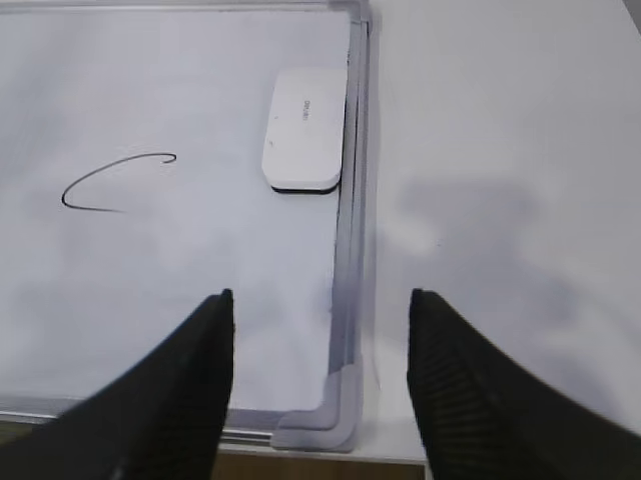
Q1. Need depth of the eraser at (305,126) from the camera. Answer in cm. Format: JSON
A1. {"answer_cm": 41.3}

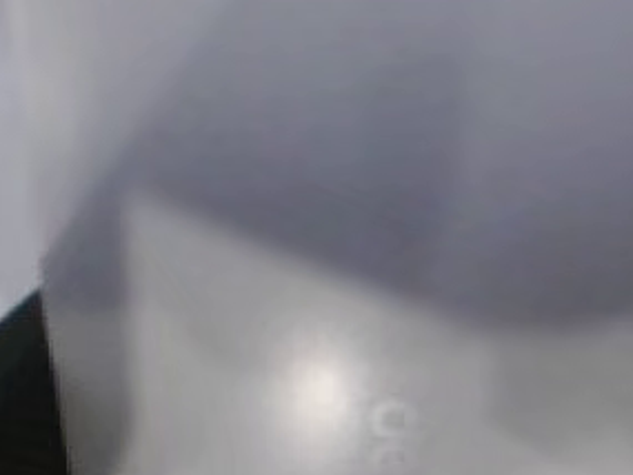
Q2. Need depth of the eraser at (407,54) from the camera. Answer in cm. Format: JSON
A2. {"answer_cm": 8.6}

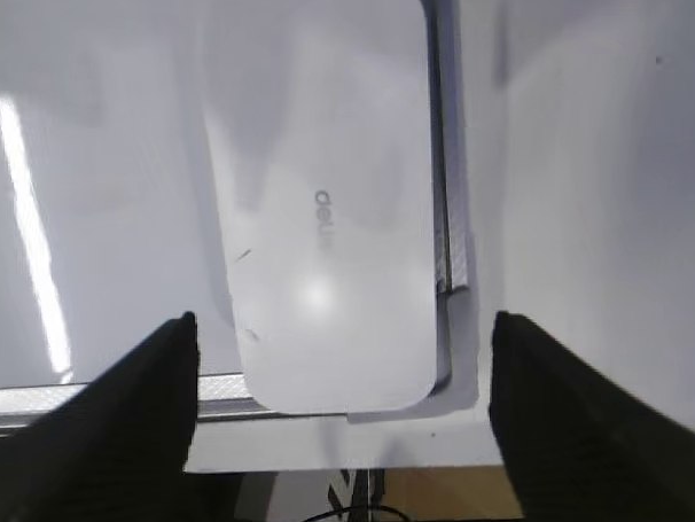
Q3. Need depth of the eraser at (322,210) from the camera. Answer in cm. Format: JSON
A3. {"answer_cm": 16.3}

